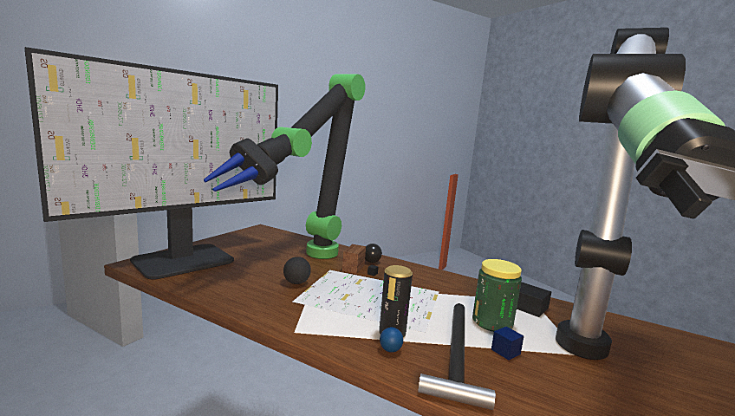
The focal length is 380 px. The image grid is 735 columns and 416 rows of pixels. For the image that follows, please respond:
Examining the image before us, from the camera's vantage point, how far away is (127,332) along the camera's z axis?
7.072 ft

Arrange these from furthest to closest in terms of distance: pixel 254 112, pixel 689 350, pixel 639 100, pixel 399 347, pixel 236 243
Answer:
1. pixel 236 243
2. pixel 254 112
3. pixel 689 350
4. pixel 399 347
5. pixel 639 100

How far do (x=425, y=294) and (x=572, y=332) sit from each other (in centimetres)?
32.4

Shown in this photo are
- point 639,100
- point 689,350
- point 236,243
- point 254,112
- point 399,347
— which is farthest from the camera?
point 236,243

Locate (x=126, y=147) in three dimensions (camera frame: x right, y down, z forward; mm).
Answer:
(-551, -138, 869)

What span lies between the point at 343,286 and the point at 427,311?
218 millimetres

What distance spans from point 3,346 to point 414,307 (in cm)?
248.0

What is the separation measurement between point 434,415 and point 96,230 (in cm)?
220.8

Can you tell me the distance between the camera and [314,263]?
1082 mm

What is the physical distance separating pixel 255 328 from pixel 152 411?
141.4 cm

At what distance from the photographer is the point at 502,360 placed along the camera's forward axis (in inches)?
27.03

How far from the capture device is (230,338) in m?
2.309

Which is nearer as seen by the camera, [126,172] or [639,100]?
[639,100]

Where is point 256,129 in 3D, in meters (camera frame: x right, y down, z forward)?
(-0.317, -0.225, 1.090)

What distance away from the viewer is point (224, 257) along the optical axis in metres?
1.041

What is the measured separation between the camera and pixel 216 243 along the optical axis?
118.3cm

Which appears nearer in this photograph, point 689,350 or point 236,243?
point 689,350

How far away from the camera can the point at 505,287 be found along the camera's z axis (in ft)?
2.467

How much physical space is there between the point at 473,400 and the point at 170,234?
0.829 m

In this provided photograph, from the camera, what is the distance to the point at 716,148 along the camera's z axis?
0.273 meters

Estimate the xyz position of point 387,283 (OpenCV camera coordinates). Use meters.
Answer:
(0.038, 0.140, 0.701)

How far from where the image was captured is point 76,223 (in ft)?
7.150
